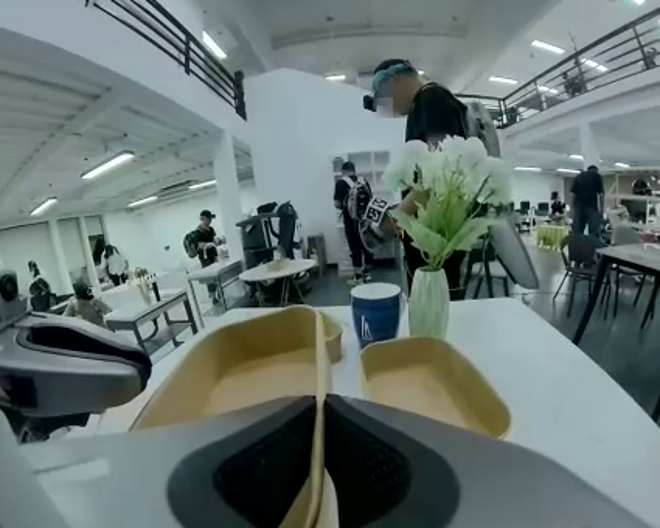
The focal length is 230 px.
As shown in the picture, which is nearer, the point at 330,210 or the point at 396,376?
the point at 396,376

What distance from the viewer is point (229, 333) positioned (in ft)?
0.594

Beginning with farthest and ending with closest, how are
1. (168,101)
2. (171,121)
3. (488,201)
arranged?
(171,121) → (168,101) → (488,201)

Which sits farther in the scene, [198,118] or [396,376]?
[198,118]

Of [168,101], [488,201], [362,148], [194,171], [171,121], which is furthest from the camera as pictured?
[194,171]

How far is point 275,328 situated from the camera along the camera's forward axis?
0.181m

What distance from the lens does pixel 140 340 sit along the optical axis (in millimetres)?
1449

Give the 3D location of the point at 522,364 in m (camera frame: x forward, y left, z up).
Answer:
(0.255, -0.268, -0.133)

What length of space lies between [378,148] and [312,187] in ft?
3.862

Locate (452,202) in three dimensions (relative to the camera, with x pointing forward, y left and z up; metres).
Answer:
(0.261, -0.146, 0.075)

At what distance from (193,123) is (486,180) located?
3503mm

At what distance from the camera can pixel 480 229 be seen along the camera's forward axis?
0.884ft

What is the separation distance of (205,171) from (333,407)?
505.8 centimetres

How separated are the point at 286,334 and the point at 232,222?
339.3cm

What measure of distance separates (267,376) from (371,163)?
3763 millimetres

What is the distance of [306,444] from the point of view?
0.086 meters

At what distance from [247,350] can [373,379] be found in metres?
0.173

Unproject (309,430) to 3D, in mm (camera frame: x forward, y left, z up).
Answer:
(89, 9, -73)

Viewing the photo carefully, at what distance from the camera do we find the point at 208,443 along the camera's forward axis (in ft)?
0.181

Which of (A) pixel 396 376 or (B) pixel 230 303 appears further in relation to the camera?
(B) pixel 230 303

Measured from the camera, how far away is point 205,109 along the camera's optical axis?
2.548m

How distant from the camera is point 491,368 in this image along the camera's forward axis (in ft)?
0.861

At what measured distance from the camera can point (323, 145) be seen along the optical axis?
3537 mm
